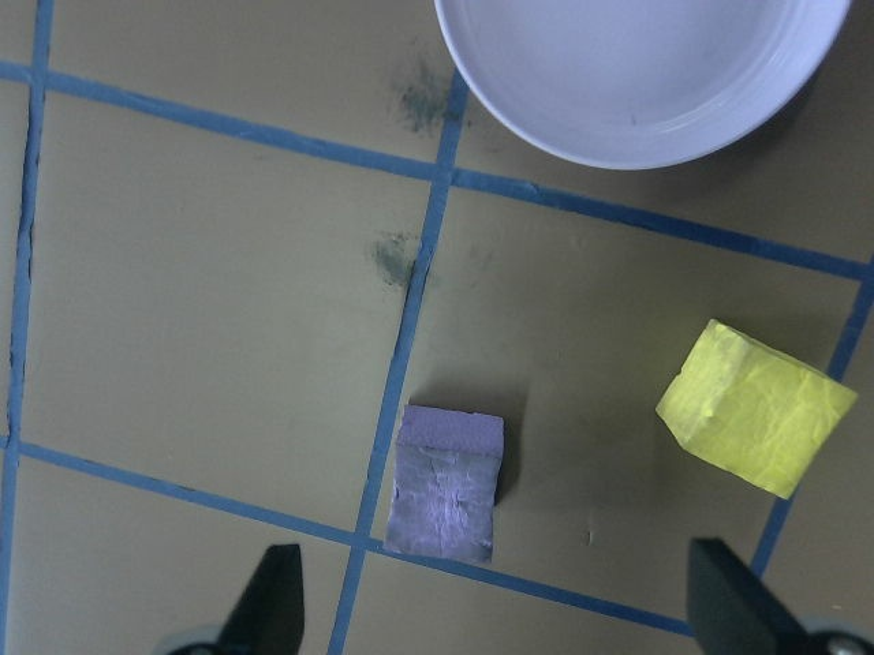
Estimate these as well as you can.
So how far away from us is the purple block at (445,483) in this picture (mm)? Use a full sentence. In this image, the depth of the purple block at (445,483) is roughly 330 mm.
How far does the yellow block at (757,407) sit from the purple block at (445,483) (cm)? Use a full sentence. Taking depth into account, the purple block at (445,483) and the yellow block at (757,407) are 15.8 cm apart.
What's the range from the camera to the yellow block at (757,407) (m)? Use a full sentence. The z-distance from the camera to the yellow block at (757,407) is 0.304 m.
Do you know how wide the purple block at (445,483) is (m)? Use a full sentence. For the purple block at (445,483), the width is 0.053 m.
